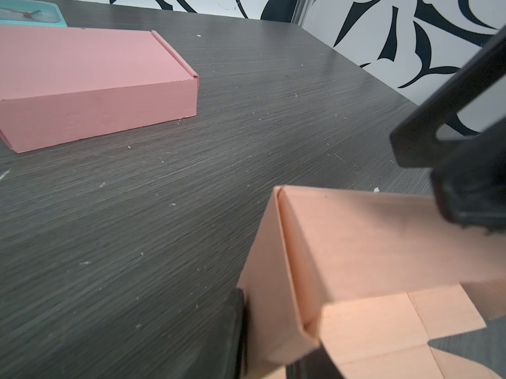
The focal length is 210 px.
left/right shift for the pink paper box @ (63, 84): left: 14 cm
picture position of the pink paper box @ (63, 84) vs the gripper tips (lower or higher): higher
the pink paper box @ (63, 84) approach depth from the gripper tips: 11 cm
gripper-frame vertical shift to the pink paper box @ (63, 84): up: 8 cm
